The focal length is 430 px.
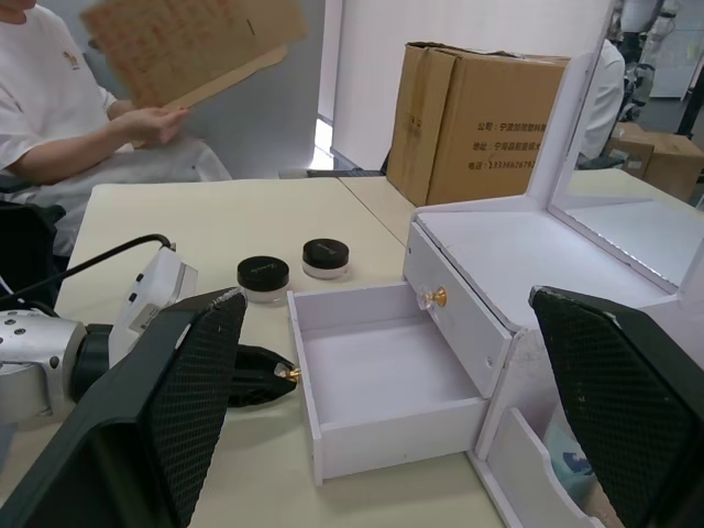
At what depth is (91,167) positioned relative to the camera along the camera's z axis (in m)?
0.889

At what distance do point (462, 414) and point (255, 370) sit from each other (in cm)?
14.1

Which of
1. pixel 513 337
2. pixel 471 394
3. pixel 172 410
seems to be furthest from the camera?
pixel 471 394

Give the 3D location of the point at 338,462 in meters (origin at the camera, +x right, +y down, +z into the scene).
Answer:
(-0.011, 0.125, 0.264)

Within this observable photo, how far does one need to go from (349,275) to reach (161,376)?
0.422 meters

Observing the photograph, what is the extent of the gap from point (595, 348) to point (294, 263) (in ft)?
1.422

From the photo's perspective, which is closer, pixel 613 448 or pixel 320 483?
pixel 613 448

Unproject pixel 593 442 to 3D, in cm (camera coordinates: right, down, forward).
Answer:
(4.4, 3.4, 7.9)

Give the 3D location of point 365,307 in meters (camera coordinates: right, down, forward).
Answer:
(0.009, 0.042, 0.371)

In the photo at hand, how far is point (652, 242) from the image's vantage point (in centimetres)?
28.2

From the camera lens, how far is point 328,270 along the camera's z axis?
18.31 inches

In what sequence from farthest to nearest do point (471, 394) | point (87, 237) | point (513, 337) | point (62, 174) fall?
point (62, 174) > point (87, 237) > point (471, 394) > point (513, 337)

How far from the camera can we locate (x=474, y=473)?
11.05 inches

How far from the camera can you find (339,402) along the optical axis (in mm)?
319

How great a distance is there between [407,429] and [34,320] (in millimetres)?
236

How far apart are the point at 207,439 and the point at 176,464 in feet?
0.040

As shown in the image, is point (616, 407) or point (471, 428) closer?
point (616, 407)

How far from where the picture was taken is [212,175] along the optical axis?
101.2 centimetres

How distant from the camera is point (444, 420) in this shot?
26.6 centimetres

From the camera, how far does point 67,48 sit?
98.8 cm

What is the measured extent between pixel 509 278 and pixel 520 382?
6.4cm

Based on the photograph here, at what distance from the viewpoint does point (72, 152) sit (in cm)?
85.4
